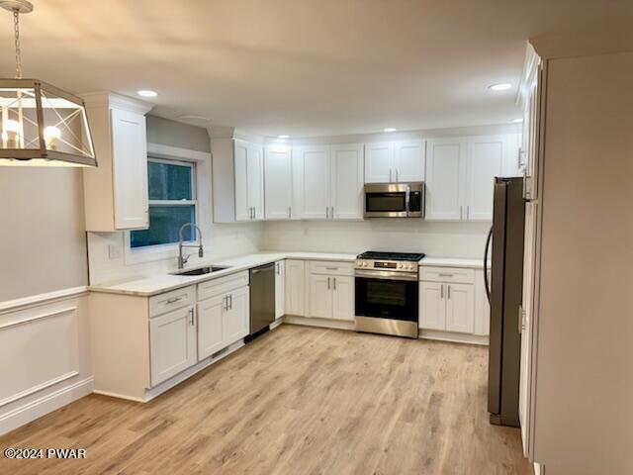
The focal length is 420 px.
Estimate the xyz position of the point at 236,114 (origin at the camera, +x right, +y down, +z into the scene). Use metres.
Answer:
(-0.76, -1.18, 4.02)

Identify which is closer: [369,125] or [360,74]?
[360,74]

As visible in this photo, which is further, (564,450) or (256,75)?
(256,75)

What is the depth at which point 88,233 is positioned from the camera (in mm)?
3443

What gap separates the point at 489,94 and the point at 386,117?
1.08 m

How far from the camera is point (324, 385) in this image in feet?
12.0

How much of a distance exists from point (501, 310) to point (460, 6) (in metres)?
2.02

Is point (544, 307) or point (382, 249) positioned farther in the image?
point (382, 249)

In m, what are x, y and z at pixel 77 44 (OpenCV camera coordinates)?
(-1.26, -1.02, 2.22)

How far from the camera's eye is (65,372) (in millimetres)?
3277

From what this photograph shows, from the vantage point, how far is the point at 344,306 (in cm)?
516

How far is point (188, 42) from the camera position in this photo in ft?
7.26

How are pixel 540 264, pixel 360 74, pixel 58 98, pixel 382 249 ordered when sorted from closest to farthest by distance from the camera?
1. pixel 58 98
2. pixel 540 264
3. pixel 360 74
4. pixel 382 249

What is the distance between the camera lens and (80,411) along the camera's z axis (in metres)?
3.18

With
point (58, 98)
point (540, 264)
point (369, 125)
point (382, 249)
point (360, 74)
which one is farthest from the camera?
point (382, 249)

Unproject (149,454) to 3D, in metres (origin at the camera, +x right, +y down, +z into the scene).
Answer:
(-1.04, 1.36, 2.63)

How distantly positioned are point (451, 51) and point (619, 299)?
1.58m

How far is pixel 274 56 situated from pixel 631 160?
195cm

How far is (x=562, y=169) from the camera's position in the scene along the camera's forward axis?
214cm

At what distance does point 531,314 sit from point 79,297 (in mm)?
3258

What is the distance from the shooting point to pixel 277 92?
3240 millimetres

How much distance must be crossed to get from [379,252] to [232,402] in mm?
2759

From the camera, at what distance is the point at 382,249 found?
5.50m
